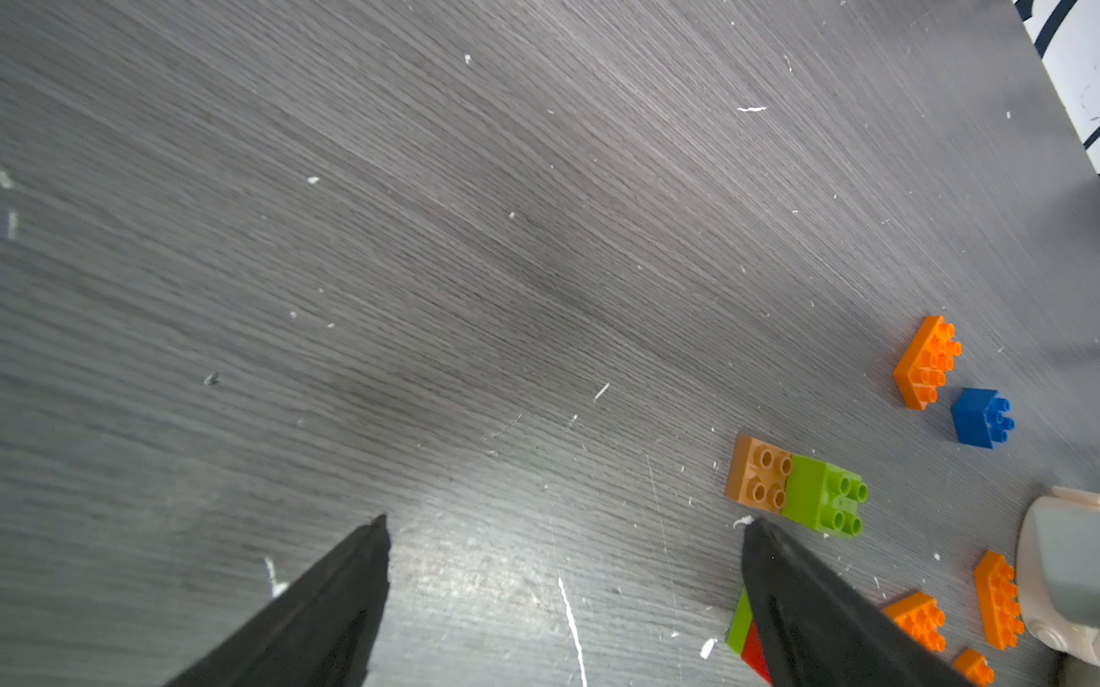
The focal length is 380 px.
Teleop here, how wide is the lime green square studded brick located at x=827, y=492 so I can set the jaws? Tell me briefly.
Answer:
About 37 millimetres, judging by the image.
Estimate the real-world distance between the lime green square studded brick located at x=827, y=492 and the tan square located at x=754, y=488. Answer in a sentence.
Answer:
It's about 37 millimetres.
